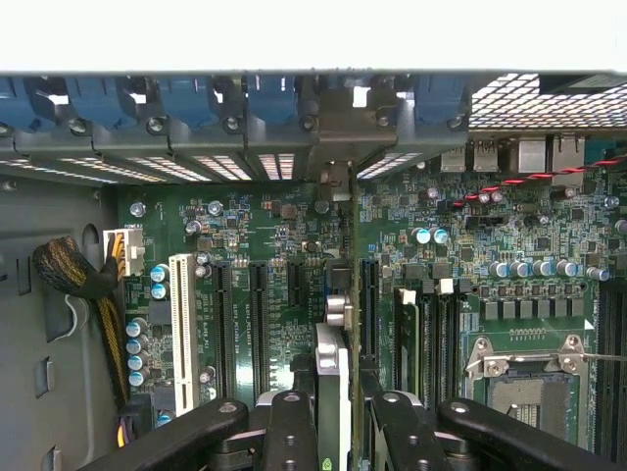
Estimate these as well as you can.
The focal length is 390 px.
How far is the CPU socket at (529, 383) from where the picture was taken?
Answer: 22.7 centimeters
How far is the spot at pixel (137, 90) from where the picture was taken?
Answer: 9.7 centimeters
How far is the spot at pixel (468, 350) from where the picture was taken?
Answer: 22.5 centimeters
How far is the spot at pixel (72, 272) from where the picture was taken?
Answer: 14.5 centimeters
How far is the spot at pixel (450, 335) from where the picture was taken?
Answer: 22.2 centimeters
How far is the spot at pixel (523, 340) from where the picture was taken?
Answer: 22.6 centimeters
